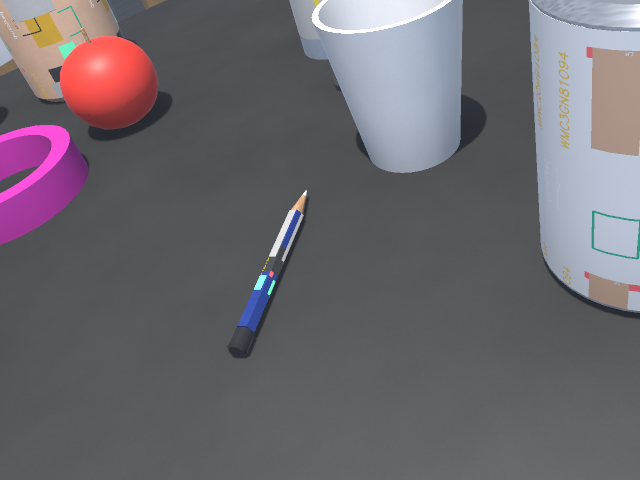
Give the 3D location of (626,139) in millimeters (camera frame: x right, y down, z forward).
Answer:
(84, -28, 173)

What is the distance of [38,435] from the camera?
247 mm

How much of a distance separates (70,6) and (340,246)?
1.063 feet

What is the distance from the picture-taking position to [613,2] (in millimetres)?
157

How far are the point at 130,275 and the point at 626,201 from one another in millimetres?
225

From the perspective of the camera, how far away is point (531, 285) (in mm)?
239

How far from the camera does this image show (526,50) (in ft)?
1.239

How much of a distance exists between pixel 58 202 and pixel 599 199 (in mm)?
304

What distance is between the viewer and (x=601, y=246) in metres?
0.203

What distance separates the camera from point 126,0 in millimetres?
3220

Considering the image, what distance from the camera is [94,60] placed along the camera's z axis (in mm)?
403

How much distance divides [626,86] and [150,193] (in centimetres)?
27.0

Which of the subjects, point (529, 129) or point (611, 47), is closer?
point (611, 47)

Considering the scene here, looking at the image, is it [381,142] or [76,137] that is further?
[76,137]

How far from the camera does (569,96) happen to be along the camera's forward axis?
17.8cm

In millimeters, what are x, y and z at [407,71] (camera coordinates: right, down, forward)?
(38, -73, 272)

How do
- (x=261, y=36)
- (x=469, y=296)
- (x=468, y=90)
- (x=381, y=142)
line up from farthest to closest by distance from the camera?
(x=261, y=36) > (x=468, y=90) > (x=381, y=142) > (x=469, y=296)

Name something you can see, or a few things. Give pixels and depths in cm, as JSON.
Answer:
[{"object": "cup", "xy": [398, 75], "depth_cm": 27.3}]
